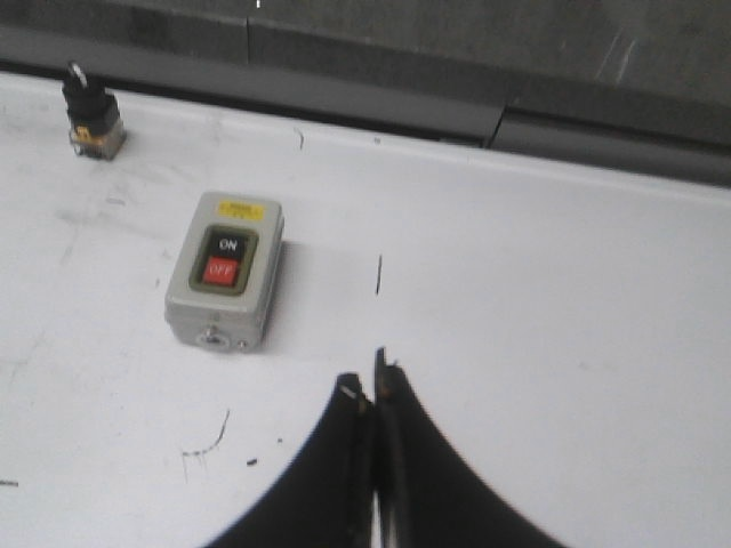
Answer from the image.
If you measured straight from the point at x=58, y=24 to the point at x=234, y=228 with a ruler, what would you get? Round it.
approx. 25 cm
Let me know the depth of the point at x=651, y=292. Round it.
approx. 45 cm
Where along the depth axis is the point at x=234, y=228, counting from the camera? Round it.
approx. 36 cm
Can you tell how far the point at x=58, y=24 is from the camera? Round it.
approx. 46 cm
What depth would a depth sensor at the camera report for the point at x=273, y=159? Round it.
approx. 48 cm
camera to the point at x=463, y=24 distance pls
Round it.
approx. 48 cm
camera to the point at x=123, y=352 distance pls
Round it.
approx. 36 cm
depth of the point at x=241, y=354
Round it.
approx. 37 cm
